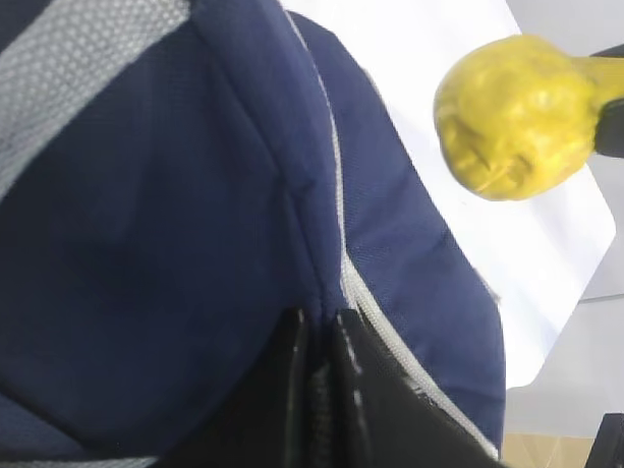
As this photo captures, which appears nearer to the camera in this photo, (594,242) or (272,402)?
(272,402)

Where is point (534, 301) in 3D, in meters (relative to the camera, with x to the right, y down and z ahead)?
(0.272, 0.082, 0.620)

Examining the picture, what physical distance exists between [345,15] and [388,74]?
0.07 metres

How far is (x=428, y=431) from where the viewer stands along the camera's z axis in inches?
2.82

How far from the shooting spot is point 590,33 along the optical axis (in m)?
0.80

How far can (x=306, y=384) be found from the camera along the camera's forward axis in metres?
0.10

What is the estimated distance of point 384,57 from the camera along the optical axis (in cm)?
53.5

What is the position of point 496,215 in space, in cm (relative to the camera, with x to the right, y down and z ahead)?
(22.4, -2.3, 61.1)

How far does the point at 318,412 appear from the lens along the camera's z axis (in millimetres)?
92

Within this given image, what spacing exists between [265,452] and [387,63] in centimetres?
52.3

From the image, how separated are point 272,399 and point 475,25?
741 mm

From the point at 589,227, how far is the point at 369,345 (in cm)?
81.2

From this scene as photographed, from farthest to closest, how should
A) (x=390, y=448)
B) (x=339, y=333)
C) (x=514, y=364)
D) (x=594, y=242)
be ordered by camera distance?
(x=594, y=242) > (x=514, y=364) > (x=339, y=333) > (x=390, y=448)

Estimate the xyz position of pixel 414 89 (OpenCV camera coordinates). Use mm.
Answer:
(116, -164, 560)

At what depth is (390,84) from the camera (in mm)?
530

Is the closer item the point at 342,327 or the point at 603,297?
the point at 342,327

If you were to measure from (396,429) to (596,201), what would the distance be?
892 millimetres

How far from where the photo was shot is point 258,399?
8.0cm

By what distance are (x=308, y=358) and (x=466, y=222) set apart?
490 millimetres

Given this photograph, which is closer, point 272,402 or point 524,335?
point 272,402

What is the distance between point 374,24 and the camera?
53.9 cm

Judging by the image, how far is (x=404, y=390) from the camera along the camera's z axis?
0.275 feet

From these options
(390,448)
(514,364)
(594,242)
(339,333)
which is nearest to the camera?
(390,448)
